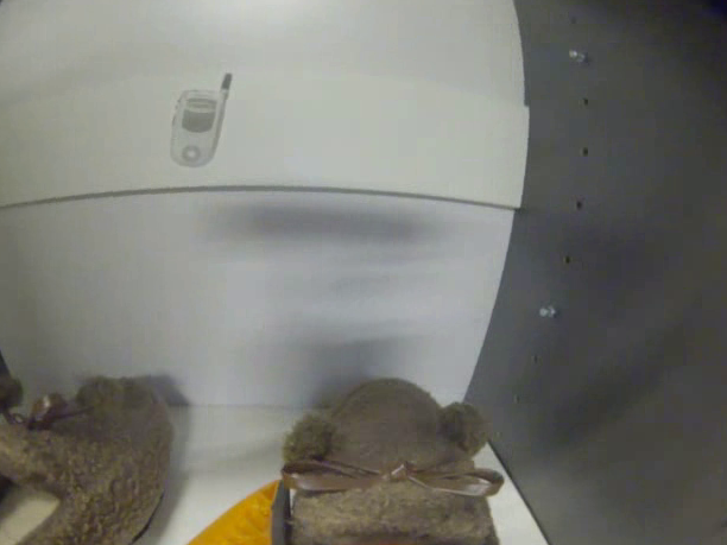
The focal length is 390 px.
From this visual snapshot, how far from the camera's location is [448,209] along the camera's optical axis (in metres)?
0.20

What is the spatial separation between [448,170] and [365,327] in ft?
0.35

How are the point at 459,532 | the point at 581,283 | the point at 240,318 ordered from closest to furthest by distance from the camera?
the point at 459,532 → the point at 581,283 → the point at 240,318

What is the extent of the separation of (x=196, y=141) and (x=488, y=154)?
0.14 metres

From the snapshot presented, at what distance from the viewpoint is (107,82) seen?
0.14 m

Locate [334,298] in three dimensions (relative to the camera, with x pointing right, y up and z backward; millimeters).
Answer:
(-15, -16, -205)

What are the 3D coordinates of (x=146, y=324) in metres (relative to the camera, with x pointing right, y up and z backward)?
(-0.123, -0.031, -0.195)

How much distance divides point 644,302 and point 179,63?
227 mm

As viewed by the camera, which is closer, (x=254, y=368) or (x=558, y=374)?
(x=558, y=374)

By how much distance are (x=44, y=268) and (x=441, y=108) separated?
0.781 ft

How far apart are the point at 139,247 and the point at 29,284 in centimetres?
8.7

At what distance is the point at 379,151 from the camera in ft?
0.59

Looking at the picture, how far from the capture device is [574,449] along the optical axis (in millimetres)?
130

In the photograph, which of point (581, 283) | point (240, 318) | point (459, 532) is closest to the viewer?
point (459, 532)

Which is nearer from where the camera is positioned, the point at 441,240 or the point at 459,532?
the point at 459,532

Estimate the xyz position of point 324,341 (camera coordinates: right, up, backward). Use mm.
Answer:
(-21, -44, -214)

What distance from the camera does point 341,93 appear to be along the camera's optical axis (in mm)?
168

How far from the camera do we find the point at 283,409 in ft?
0.74

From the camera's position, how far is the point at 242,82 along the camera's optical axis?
0.16 m

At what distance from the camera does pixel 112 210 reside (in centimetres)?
16.9

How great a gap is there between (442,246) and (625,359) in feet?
0.37

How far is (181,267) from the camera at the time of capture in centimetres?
18.6
